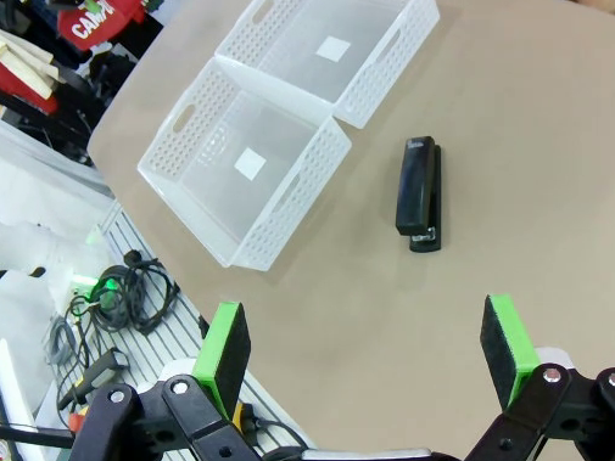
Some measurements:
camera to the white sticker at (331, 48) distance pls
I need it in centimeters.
63.5 centimeters
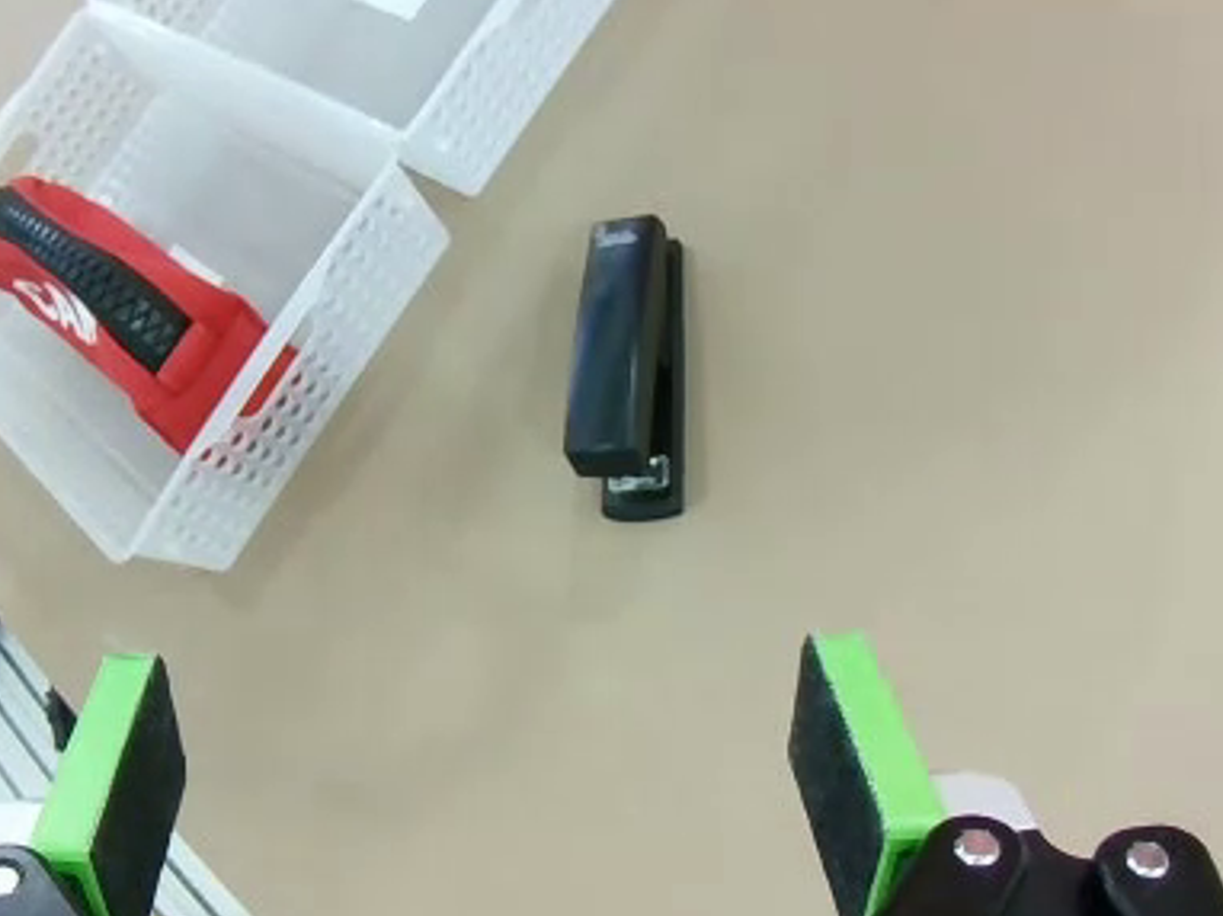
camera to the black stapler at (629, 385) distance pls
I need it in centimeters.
41.7 centimeters
